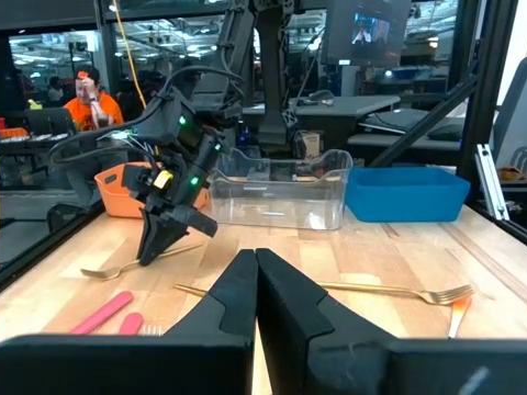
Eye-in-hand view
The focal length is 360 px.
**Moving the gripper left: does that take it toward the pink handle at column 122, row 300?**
yes

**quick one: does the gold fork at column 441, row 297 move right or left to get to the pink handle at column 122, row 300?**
left

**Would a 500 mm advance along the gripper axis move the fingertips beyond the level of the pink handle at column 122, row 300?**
yes

